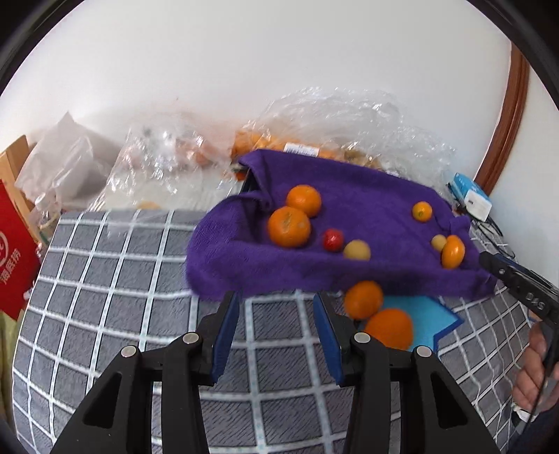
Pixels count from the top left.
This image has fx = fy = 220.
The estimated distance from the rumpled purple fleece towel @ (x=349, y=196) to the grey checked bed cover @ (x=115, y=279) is 31cm.
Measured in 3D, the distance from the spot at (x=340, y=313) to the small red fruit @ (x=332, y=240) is 7cm.
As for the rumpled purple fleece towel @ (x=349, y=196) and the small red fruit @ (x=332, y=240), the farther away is the rumpled purple fleece towel.
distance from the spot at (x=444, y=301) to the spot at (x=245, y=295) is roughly 22cm
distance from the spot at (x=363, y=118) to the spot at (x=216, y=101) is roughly 29cm
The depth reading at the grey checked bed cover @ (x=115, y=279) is 15cm.
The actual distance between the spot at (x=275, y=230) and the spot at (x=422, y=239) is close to 21cm.
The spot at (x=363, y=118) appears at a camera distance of 35cm.
